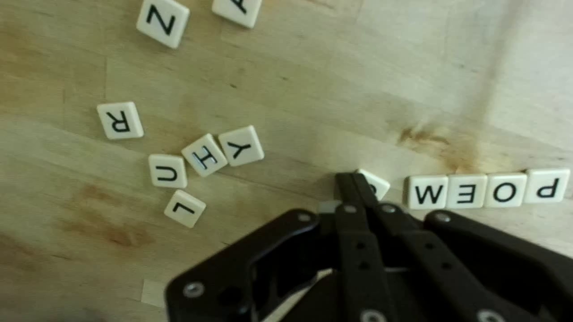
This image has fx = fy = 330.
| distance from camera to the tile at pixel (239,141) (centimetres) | 16.6 |
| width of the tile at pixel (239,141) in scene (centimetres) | 1.9 |
